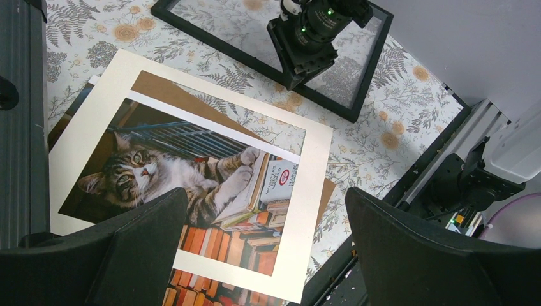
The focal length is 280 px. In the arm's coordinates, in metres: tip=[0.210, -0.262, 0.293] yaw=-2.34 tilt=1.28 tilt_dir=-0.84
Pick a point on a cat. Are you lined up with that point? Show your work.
Cat: pixel (143, 171)
Going straight down, the gripper lands at: (223, 241)
Error right in the picture ~ -0.125 m
Error up in the picture ~ 0.096 m
Picture right, in the arm's axes = (cos(yaw), sin(yaw)) = (cos(-2.34), sin(-2.34)) = (-0.696, -0.718)
Picture up, in the arm's axes = (-sin(yaw), cos(yaw)) = (0.718, -0.696)
Move = error right * picture right + error up * picture up = -0.125 * (-0.696, -0.718) + 0.096 * (0.718, -0.696) = (0.156, 0.023) m
New position = tip + move = (0.210, -0.262) + (0.156, 0.023) = (0.366, -0.239) m
Distance to move = sqrt(0.156**2 + 0.023**2) = 0.158 m
Lined up (within 0.02 m)? 0.158 >= 0.02, so no
